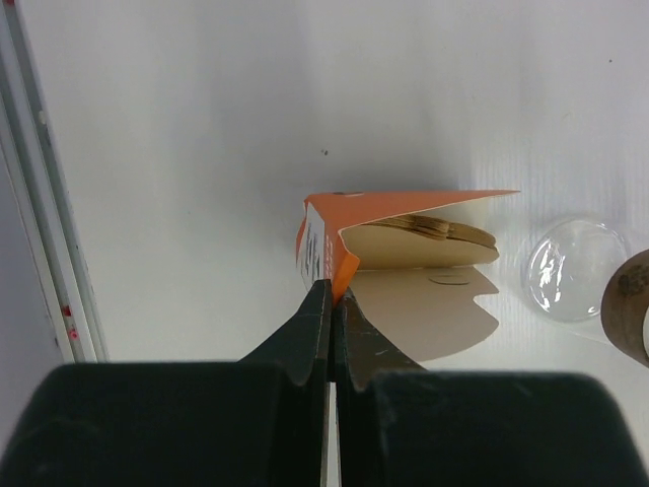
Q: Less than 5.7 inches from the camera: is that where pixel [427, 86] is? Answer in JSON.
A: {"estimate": false}
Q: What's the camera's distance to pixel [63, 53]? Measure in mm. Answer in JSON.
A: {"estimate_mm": 268}
